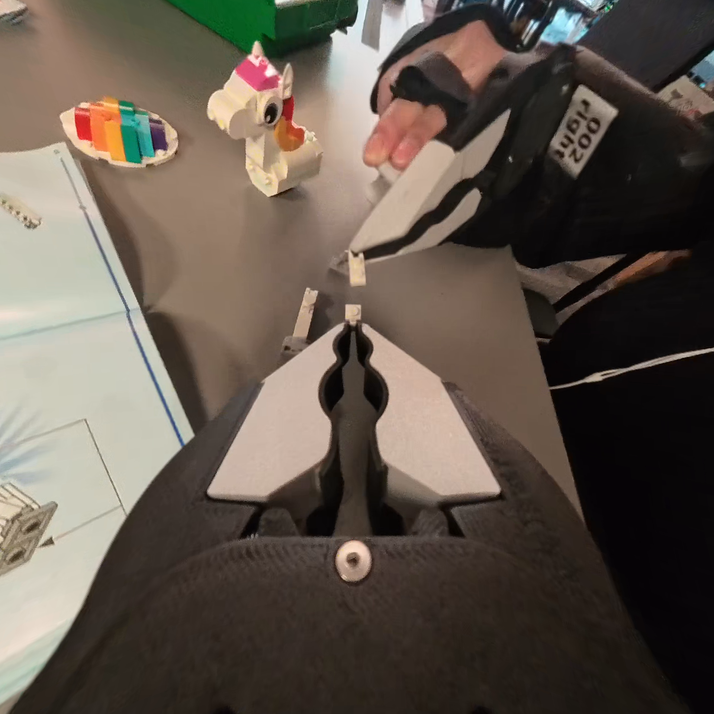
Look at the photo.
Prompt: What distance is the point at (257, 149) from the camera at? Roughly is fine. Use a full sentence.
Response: The image puts the point at (257, 149) at a depth of 20 centimetres.

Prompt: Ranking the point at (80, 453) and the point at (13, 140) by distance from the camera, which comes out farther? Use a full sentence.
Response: Depth comparison of the point at (80, 453) and the point at (13, 140): the farther is the point at (13, 140).

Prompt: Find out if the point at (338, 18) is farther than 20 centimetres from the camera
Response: Yep.

